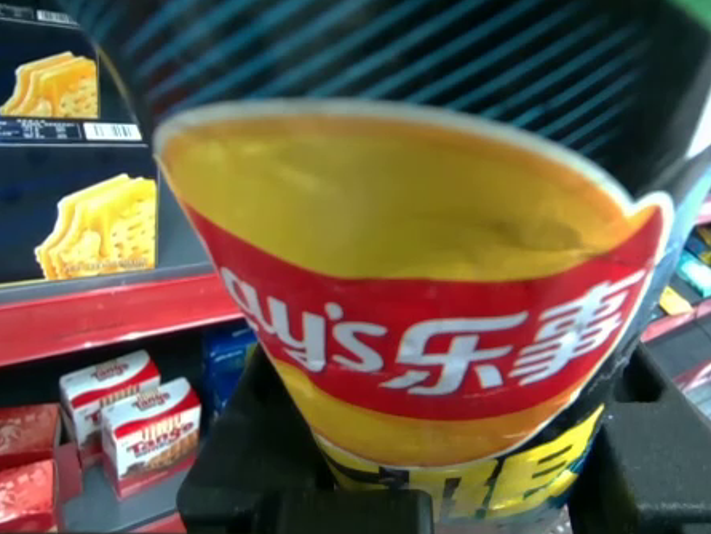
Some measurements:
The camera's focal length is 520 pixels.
Let me check the distance from the spot at [103, 499] to the spot at [107, 328]. I need it in millimetres.
358 mm
Work out how far the spot at [47, 325] is from the camera's viewpoint. I need it in millimetres.
359 mm
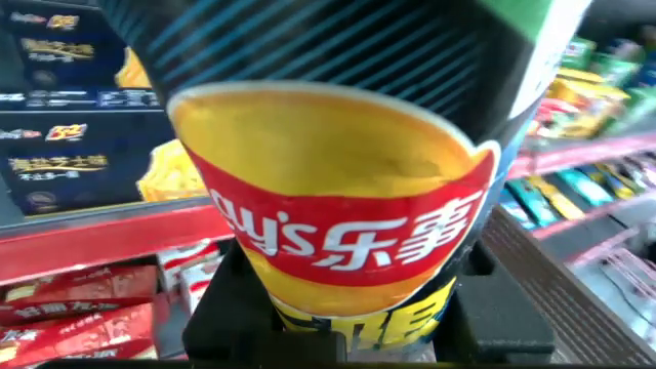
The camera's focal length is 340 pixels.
Let me check the distance from the can at pixel [338, 205] to the spot at [152, 113]. I need it in millimetres.
264 mm
Work out how far the spot at [124, 156] is from the camera's viewpoint. I need it in millimetres.
277 mm
